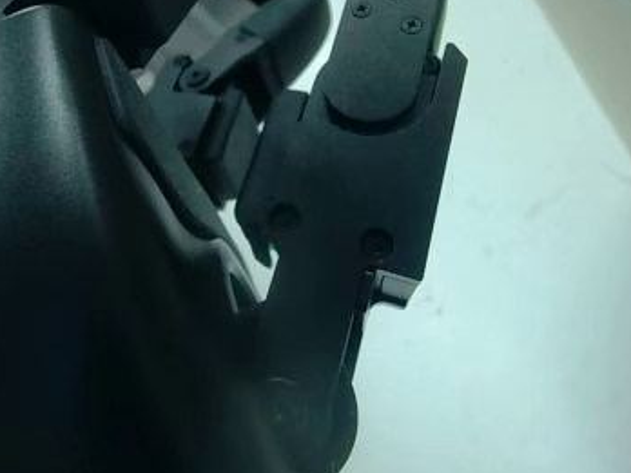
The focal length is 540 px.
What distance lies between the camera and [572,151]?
0.28 m

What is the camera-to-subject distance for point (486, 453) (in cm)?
24.8

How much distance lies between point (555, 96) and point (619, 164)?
5.6 centimetres

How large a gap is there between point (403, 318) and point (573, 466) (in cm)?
9.9

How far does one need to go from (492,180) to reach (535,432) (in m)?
0.12

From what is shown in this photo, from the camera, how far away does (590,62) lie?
6.56 inches

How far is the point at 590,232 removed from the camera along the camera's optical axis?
0.26 m

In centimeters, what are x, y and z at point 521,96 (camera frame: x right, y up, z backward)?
(11.7, 8.0, -31.1)

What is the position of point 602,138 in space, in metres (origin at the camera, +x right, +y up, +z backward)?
(0.139, 0.048, -0.271)

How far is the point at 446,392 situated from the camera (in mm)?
269

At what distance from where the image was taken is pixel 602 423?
22.6cm

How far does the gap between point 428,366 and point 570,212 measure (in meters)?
0.10

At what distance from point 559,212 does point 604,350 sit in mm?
66

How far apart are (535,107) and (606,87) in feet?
0.44

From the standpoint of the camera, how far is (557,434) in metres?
0.23

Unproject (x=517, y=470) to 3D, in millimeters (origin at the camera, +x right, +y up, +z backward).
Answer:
(79, -91, -238)

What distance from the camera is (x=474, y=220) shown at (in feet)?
0.98

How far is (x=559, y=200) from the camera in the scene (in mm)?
272
